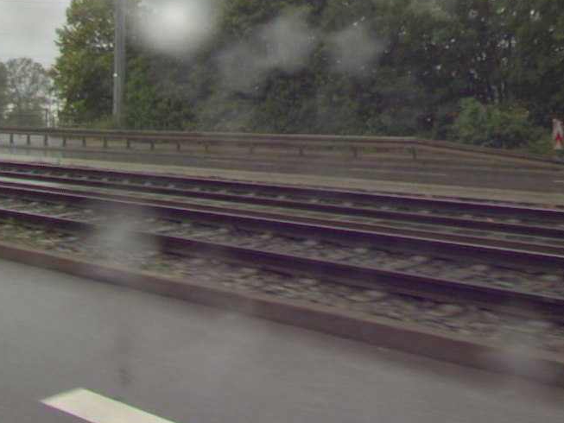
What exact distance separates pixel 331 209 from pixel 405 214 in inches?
43.5

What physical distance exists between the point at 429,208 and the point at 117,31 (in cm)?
2920

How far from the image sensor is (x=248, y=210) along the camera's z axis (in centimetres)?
1059

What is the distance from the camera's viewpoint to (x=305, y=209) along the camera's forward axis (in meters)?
11.2

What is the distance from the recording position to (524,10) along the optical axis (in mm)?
25743

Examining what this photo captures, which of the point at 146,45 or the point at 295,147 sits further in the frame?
the point at 146,45

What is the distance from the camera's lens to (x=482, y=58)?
29.1 metres

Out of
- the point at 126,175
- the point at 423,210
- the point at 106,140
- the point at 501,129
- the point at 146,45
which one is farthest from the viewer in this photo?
the point at 146,45

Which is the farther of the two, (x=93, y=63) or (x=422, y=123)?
(x=93, y=63)

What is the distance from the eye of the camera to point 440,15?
26832mm

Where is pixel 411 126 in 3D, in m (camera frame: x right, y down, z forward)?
(4.41, -2.79, 29.00)

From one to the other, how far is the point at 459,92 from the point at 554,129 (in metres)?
3.72

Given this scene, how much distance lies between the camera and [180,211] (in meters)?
10.6

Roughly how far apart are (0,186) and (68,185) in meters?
1.10

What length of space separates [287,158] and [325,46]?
560 cm

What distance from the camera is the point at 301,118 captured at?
101 feet

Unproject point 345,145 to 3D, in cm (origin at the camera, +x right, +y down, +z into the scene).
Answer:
(189, -189, 2525)

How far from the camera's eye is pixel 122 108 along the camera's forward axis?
37263 millimetres

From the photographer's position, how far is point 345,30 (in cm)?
3017

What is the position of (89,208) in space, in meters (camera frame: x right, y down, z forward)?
(-2.59, -0.06, 11.85)

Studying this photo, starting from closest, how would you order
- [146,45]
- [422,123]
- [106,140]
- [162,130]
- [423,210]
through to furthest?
[423,210] < [422,123] < [162,130] < [106,140] < [146,45]

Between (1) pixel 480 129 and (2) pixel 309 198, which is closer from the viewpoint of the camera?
(2) pixel 309 198

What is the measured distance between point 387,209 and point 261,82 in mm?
22390
